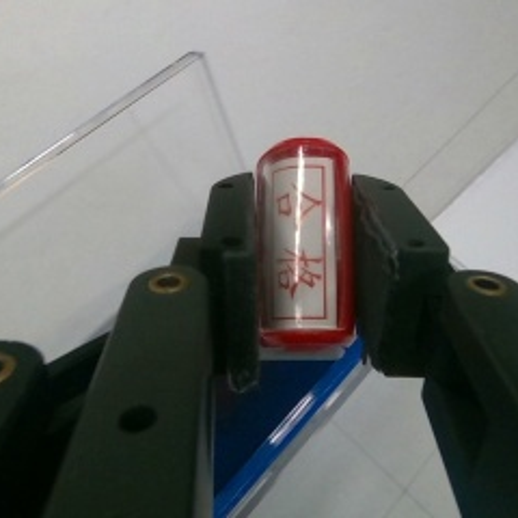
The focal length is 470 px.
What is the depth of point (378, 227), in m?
0.091
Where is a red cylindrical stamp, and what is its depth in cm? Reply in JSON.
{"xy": [303, 167], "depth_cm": 10.6}
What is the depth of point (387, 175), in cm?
26.3
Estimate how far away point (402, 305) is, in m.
0.085
